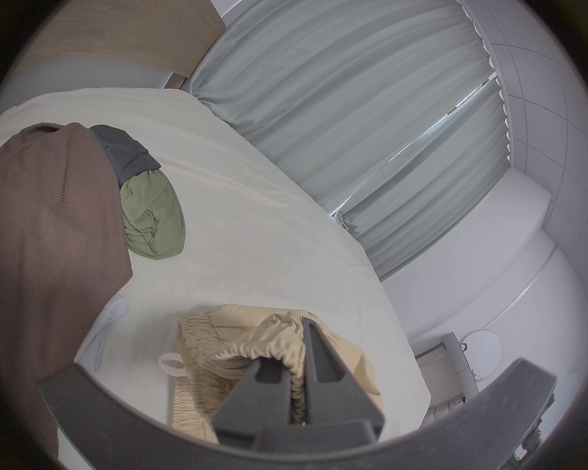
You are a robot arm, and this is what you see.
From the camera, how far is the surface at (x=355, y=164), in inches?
Close to 43.9 in.
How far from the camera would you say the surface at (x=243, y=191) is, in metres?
Estimated at 0.457 m.
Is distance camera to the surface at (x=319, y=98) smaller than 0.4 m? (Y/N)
N
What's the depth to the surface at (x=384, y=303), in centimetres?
The depth is 90.2 cm.
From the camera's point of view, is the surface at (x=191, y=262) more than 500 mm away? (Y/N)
N
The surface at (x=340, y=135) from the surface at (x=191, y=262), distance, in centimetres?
About 115.0 cm, straight-line.
